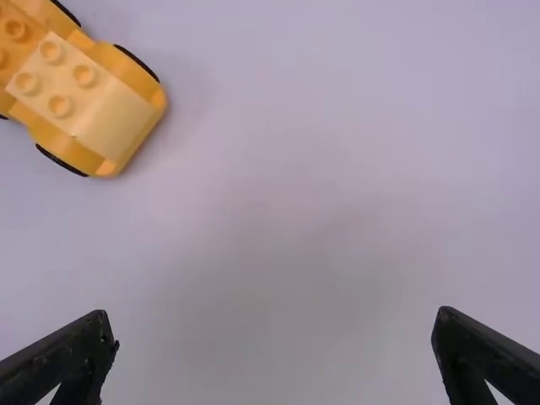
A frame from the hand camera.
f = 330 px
Counting everything to the gripper's right as seen by the camera, is the vehicle one of the things counted?
Answer: No.
Which vertical line of a 3x3 composition grid lies farther from the pale yellow block @ column 59, row 83: right or left?
Answer: Right.
